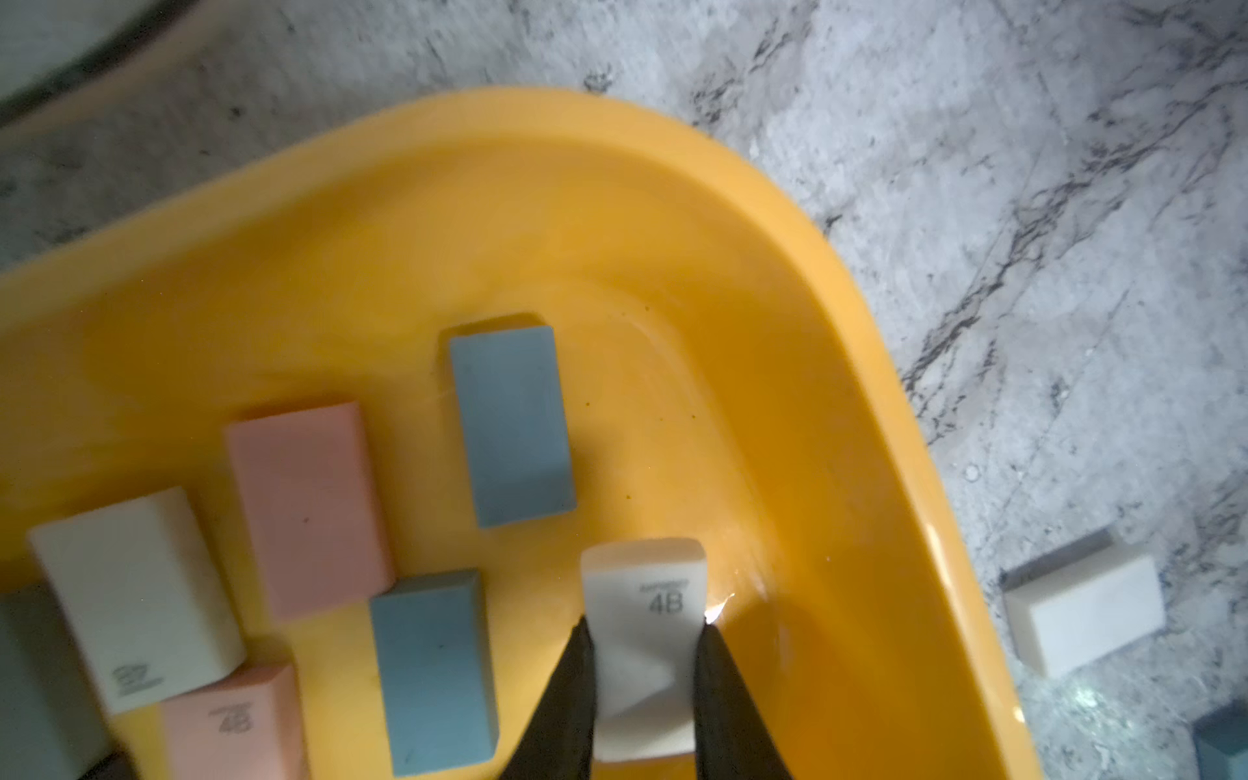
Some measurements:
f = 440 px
Is the slate-blue rectangular eraser located at (x=504, y=364) too wide relative to a 12 mm gripper opening?
yep
As seen in the frame, should the pale pink rectangular eraser located at (x=301, y=453) be carried up or down to reach the white rectangular rubber eraser located at (x=1089, y=608)?
down
To get the white rectangular rubber eraser located at (x=1089, y=608) over to the pale pink rectangular eraser located at (x=301, y=453), would it have to go right or left in the image?
left
Which side of the image would the slate-blue rectangular eraser located at (x=504, y=364) move toward on its way to the white rectangular rubber eraser located at (x=1089, y=608), the left or the right?
right
which way does the slate-blue rectangular eraser located at (x=504, y=364) move in the image to get to the white rectangular rubber eraser located at (x=1089, y=608), up or down?
down
